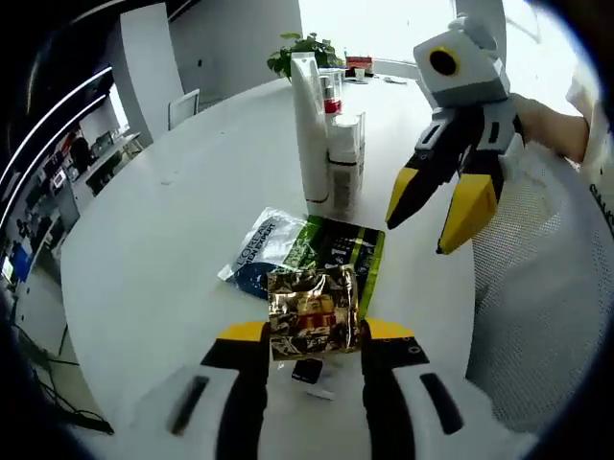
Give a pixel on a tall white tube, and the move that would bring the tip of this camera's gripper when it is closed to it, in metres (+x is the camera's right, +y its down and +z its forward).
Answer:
(308, 129), offset (0.000, -0.135, 0.033)

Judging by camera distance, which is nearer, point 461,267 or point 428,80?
point 428,80

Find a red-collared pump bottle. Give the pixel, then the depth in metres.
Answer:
(331,105), 0.183 metres

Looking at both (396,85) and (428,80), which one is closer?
(428,80)

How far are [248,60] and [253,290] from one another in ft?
9.90

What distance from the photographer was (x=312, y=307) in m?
0.12

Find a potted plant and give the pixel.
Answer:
(305, 49)

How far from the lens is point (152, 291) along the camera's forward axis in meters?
0.20

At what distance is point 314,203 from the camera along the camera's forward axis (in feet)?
0.75

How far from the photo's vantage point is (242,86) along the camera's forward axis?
7.386ft

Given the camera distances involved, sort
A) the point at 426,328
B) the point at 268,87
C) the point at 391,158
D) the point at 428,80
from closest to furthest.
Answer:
the point at 428,80 < the point at 426,328 < the point at 391,158 < the point at 268,87

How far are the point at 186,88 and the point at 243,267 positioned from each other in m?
3.81

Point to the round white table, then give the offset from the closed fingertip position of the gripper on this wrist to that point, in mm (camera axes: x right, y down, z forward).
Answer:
(153, 249), offset (-246, -19, 123)

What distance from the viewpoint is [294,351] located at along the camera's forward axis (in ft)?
0.36

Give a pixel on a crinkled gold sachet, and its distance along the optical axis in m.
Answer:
(312, 311), 0.120 m

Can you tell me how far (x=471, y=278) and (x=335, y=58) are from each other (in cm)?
105.3

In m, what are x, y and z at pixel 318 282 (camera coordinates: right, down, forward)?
(0.005, 0.034, 0.129)

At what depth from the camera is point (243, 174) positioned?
0.34m

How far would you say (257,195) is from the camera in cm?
29.6

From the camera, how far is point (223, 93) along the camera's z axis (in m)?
2.36

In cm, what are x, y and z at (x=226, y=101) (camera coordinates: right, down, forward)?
(-50.4, -76.7, 95.4)

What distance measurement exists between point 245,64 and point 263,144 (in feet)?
8.89
